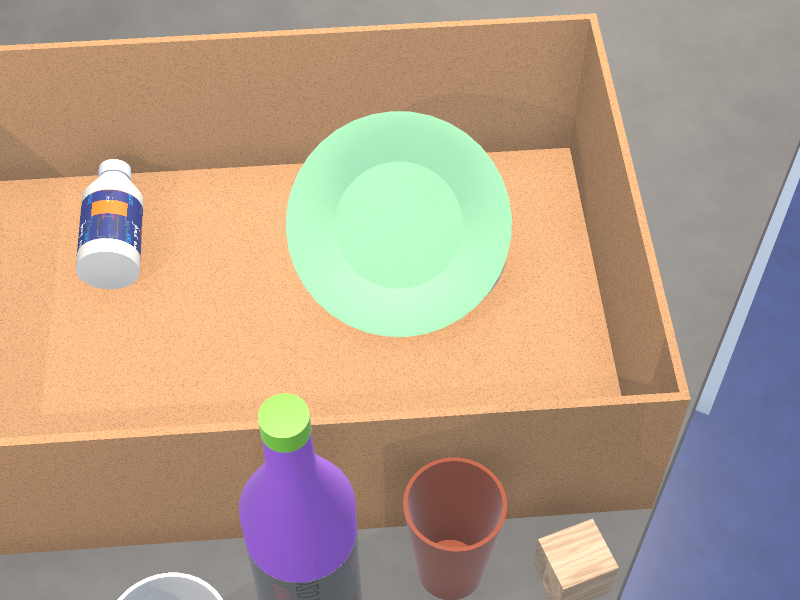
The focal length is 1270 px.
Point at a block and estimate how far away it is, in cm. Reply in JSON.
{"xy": [575, 563], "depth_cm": 95.6}
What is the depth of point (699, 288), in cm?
116.0
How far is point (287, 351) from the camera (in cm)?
111.7
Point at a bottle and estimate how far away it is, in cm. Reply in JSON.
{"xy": [110, 229], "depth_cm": 112.7}
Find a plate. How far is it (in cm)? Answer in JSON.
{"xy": [398, 224], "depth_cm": 112.5}
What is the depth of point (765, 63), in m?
1.330
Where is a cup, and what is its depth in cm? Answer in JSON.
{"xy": [453, 518], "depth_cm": 98.7}
